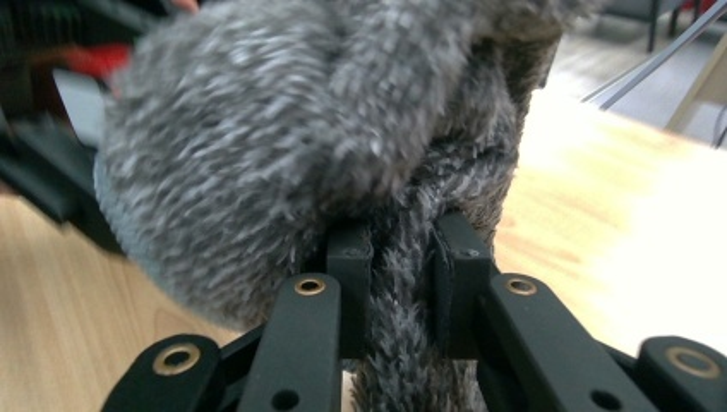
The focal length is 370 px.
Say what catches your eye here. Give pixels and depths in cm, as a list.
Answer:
- fuzzy grey cloth [328,145]: 7.1 cm

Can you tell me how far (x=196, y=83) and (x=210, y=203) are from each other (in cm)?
2.3

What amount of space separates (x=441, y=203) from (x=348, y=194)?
23 millimetres

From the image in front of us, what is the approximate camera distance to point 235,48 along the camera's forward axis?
0.071 m

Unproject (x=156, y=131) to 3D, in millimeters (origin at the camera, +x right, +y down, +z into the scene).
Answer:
(-39, -14, 70)

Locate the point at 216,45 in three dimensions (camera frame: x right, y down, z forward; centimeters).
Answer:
(-2.8, -3.1, 7.1)

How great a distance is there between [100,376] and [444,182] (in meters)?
0.202

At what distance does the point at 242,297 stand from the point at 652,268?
276 mm

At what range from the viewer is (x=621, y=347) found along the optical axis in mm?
203

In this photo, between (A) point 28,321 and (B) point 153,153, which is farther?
(A) point 28,321

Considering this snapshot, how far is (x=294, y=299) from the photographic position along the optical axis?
6.6 cm

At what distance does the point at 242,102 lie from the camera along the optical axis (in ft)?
0.228

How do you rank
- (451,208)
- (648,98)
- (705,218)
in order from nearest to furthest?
1. (451,208)
2. (705,218)
3. (648,98)

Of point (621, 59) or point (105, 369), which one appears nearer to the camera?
point (105, 369)

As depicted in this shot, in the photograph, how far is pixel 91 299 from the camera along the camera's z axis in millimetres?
220

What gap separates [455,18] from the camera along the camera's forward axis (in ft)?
0.234

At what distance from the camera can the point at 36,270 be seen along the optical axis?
0.236 m

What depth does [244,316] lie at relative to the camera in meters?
0.082
